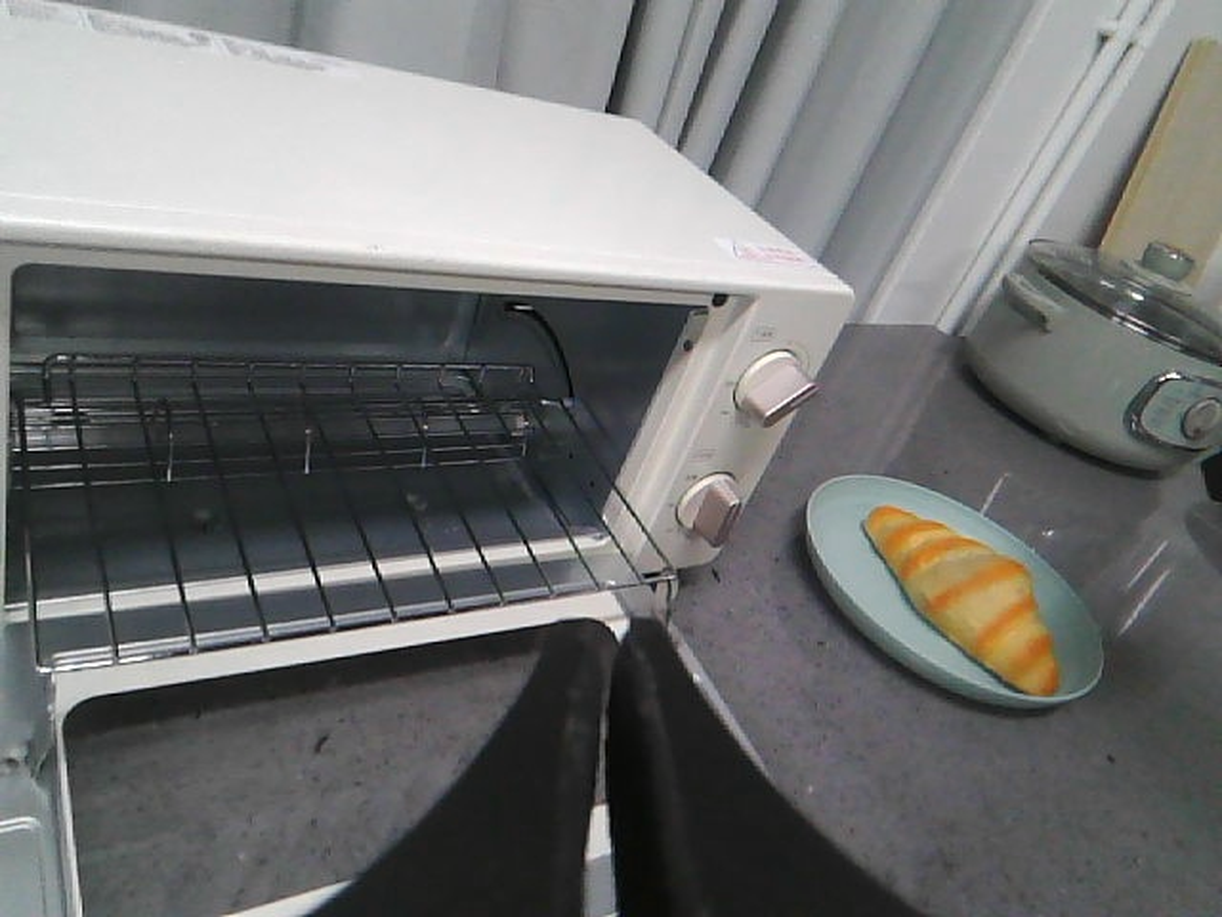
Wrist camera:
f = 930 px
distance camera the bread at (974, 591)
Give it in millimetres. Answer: 558 millimetres.
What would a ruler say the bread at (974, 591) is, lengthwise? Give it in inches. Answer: 5.5 inches.
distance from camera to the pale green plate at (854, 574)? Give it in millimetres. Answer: 581 millimetres.
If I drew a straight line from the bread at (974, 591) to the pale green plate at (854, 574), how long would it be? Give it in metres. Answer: 0.069 metres.
